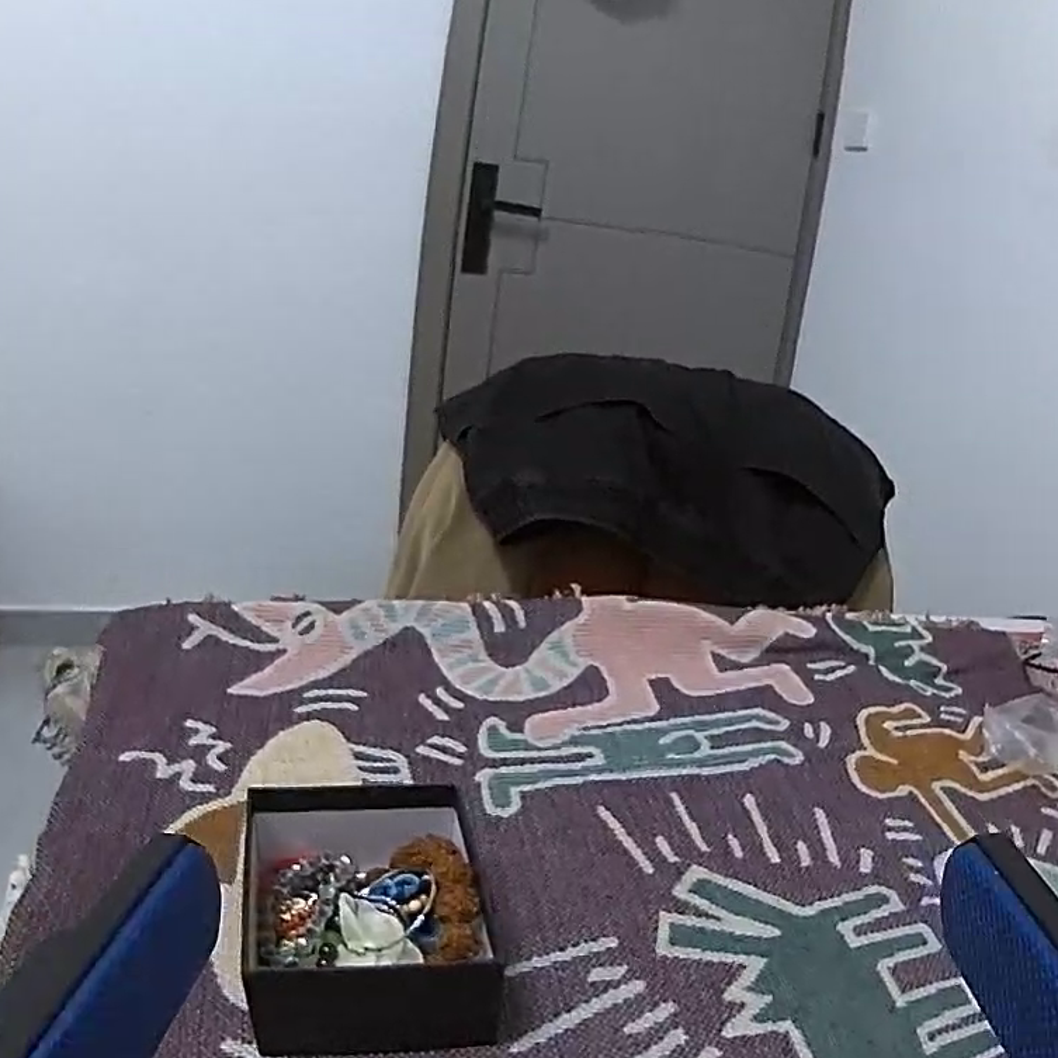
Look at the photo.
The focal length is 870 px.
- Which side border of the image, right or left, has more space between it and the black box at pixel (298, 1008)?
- Right.
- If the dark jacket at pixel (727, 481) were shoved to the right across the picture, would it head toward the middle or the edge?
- The edge.
